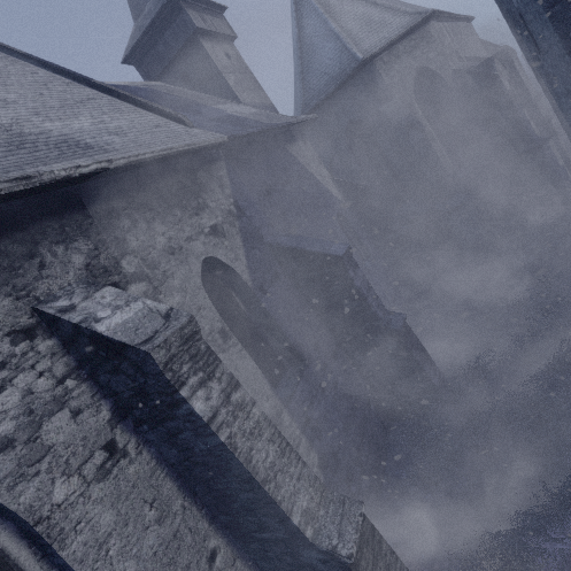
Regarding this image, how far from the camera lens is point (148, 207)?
5574 mm

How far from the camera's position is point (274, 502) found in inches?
150

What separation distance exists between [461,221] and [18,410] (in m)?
11.8

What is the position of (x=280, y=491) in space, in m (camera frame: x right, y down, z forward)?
(-0.05, 2.11, 3.90)

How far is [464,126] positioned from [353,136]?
3.74 m

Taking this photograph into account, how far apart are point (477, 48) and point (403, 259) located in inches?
460

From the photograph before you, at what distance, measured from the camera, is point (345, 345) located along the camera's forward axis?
313 inches

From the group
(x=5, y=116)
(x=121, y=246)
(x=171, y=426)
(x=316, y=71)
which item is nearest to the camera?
(x=171, y=426)

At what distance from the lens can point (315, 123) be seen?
1309 centimetres

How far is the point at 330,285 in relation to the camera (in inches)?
290

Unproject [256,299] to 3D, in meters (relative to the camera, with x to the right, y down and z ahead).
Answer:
(-0.52, 0.23, 6.68)

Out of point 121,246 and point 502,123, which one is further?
point 502,123

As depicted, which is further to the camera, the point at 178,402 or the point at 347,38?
the point at 347,38

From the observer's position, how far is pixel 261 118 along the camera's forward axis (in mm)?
11260

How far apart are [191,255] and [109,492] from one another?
10.8 feet

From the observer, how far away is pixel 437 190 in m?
11.6

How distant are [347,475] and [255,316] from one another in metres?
3.18

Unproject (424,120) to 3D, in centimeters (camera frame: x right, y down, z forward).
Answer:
(458, -548, 1190)

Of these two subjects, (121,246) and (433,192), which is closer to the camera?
(121,246)

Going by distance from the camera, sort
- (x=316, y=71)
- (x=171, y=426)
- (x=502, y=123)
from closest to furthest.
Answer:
(x=171, y=426)
(x=502, y=123)
(x=316, y=71)

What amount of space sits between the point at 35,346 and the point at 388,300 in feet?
34.4

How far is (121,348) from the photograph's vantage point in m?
3.53

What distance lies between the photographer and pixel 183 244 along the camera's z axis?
5.81 metres
